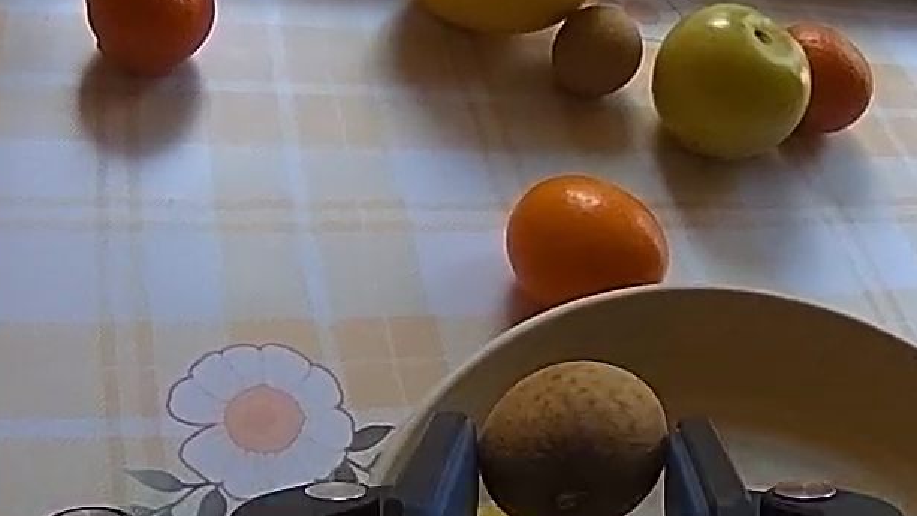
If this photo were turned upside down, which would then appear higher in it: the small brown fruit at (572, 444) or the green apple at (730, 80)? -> the small brown fruit
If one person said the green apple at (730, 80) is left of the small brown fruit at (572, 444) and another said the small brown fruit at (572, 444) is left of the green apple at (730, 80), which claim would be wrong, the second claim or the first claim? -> the first claim
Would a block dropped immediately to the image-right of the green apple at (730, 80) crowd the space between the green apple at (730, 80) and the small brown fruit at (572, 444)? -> no
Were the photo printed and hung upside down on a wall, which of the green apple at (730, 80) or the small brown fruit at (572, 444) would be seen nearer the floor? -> the green apple
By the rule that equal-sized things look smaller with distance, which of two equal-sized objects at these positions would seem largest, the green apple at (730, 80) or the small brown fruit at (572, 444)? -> the small brown fruit
